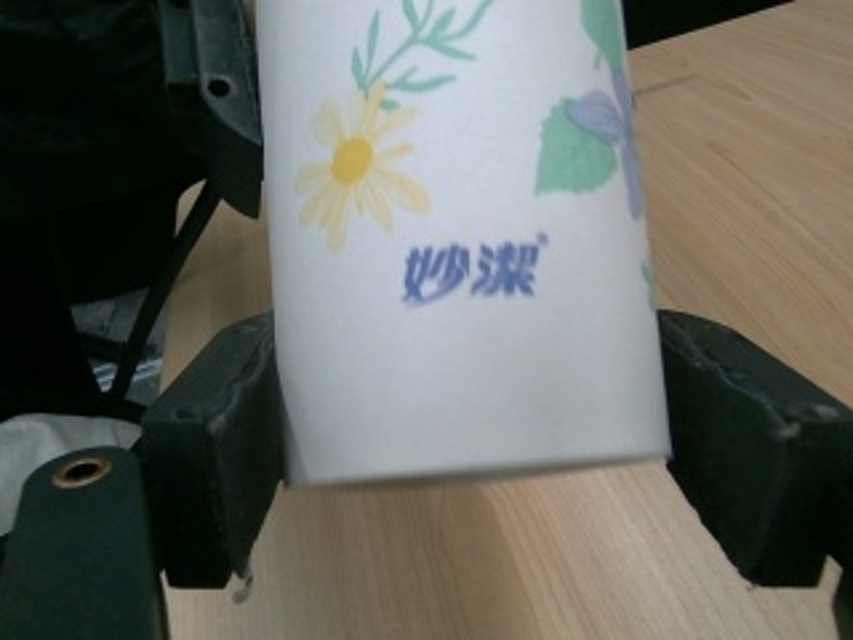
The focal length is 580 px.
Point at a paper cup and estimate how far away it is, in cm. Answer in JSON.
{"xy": [459, 273], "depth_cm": 6.9}
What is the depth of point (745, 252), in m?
0.286
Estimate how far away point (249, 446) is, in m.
0.075
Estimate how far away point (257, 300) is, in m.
0.331
